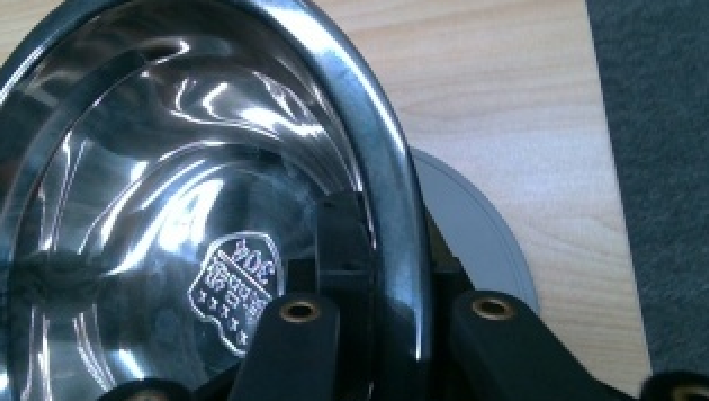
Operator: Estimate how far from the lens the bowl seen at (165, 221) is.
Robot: I'd estimate 14cm.
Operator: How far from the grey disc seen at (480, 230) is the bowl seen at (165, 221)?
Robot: approx 12cm
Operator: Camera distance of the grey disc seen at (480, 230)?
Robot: 19cm or so.
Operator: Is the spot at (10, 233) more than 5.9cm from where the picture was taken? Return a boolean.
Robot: true
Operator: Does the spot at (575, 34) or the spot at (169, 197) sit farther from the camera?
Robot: the spot at (575, 34)
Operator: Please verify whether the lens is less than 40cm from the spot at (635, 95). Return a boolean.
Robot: false
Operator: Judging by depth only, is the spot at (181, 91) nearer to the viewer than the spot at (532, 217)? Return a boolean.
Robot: true
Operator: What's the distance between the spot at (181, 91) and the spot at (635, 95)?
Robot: Estimated: 98cm.
